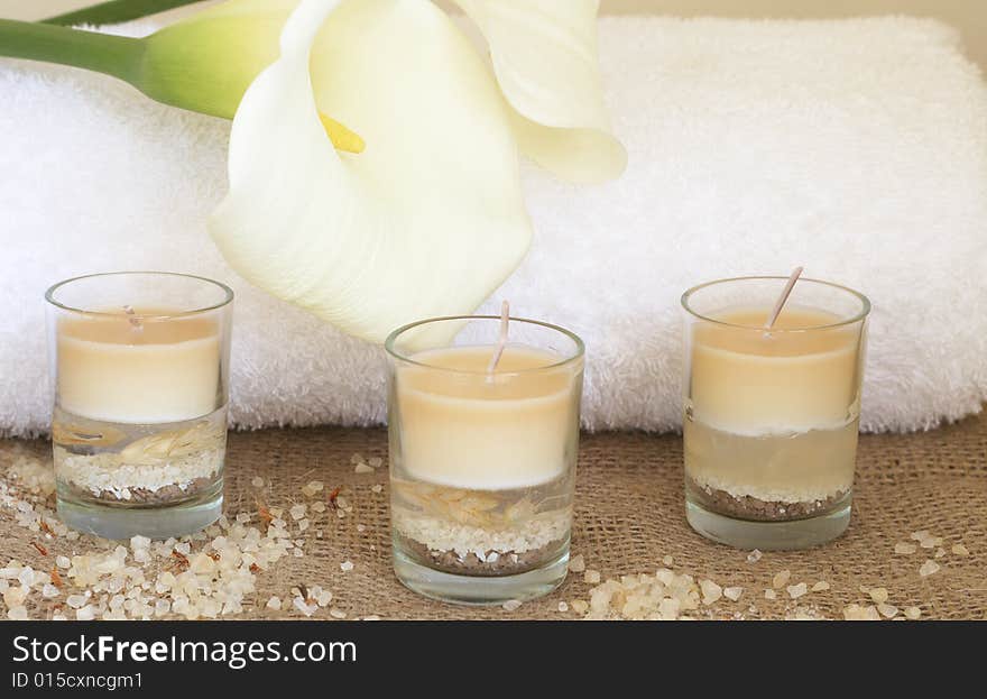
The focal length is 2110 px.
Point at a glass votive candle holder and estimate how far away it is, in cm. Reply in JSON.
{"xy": [483, 457], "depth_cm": 50.1}
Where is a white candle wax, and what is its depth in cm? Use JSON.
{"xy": [486, 417], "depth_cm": 49.9}
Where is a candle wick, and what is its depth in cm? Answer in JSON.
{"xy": [500, 340], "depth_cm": 51.6}
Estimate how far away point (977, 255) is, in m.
0.593
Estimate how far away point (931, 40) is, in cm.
62.6
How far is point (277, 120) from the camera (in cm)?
47.9
